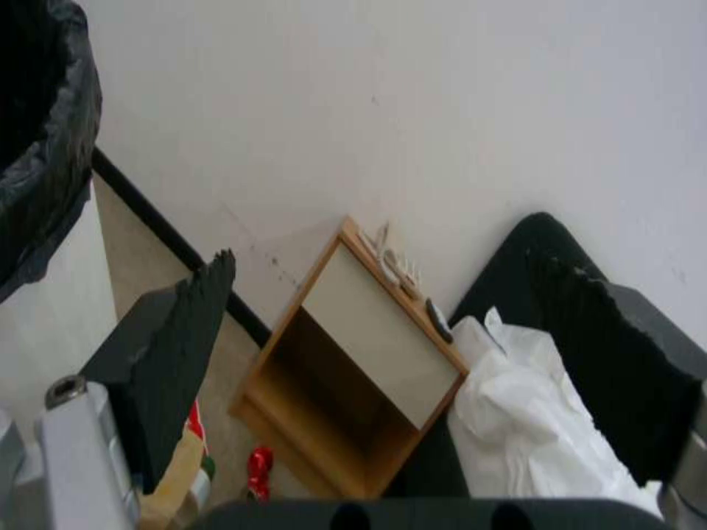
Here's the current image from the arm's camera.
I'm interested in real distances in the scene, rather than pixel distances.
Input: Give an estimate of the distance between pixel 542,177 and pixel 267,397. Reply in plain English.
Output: 35.4 inches or so.
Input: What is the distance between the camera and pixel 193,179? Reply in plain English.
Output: That's 42.6 inches.
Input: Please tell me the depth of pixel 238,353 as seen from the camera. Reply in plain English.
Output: Around 40.9 inches.
